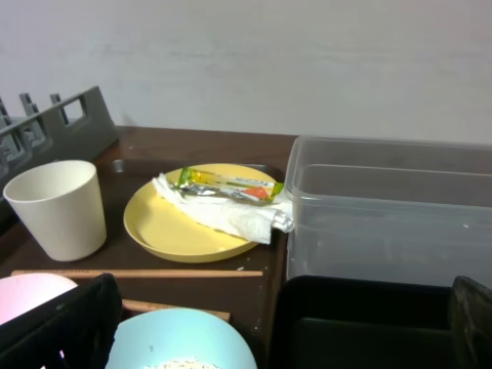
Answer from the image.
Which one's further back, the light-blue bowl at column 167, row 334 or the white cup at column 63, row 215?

The white cup.

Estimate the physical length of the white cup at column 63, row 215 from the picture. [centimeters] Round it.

~10 cm.

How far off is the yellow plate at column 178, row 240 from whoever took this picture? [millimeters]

~360 mm.

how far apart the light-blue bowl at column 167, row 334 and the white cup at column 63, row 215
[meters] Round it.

~0.16 m.

